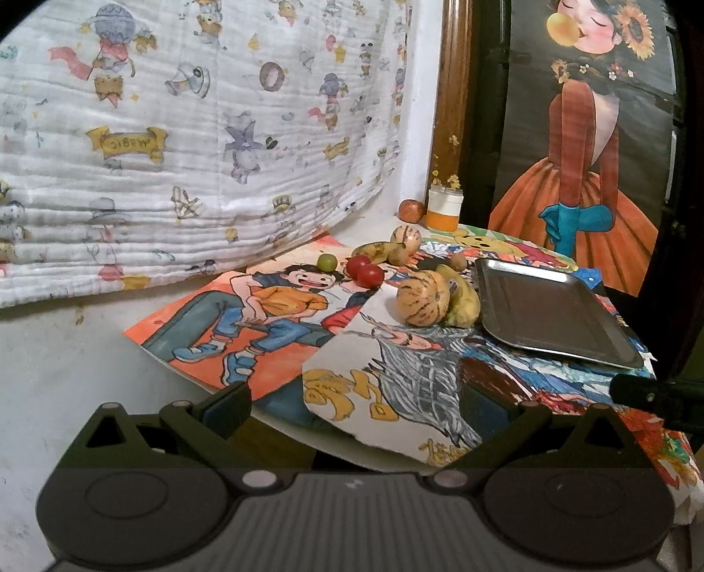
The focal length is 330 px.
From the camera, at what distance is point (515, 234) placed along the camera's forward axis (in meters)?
0.945

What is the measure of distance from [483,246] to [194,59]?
0.649 m

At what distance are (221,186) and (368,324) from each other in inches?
7.76

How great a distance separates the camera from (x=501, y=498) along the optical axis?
4.9 cm

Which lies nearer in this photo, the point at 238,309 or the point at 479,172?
the point at 238,309

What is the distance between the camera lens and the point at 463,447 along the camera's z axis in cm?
16.2

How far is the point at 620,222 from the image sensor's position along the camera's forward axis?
0.752m

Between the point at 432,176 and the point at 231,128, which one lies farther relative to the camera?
the point at 432,176

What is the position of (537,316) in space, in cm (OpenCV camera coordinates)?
(23.6, 1.4, 37.3)

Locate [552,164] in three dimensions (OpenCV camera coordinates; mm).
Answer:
(610, -435, 803)

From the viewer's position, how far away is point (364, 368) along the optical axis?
0.756ft

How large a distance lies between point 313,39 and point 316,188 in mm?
208

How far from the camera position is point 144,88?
0.172 meters

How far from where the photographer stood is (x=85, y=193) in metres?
0.168

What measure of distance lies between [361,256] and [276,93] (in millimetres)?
227

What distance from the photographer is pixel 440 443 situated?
16.4cm

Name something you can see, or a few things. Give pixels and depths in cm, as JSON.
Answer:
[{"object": "patterned white cloth", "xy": [176, 132], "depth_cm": 21.7}, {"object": "green grape", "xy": [327, 262], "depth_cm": 41.9}, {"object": "striped round melon", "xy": [423, 297], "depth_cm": 29.1}, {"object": "banana", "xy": [462, 302], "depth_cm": 31.8}, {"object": "white-and-orange jar", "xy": [445, 207], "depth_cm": 70.8}, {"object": "red apple", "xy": [412, 210], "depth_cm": 77.2}]

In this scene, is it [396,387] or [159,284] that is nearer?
[396,387]
